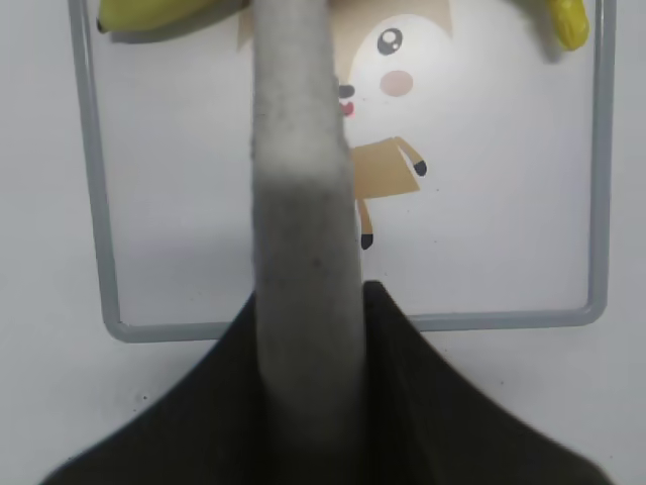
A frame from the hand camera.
Which is closest to the camera between point column 623, row 59 and point column 80, row 274? -> Point column 623, row 59.
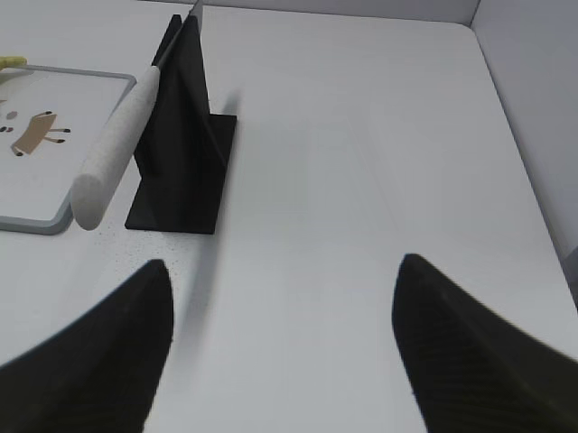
Which is closest to the camera between point column 507, row 244 and point column 233, row 314? -> Point column 233, row 314.
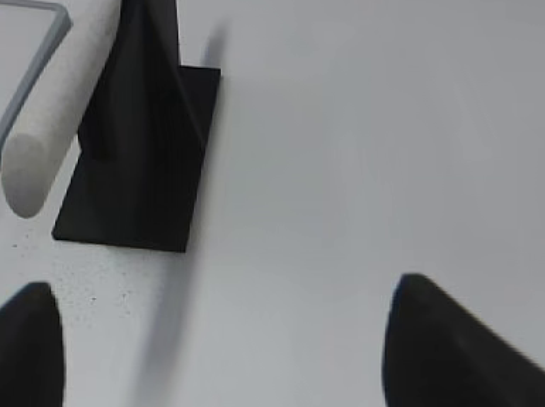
Which is closest to the camera between point column 337, row 255 and point column 397, row 101? -> Point column 337, row 255.
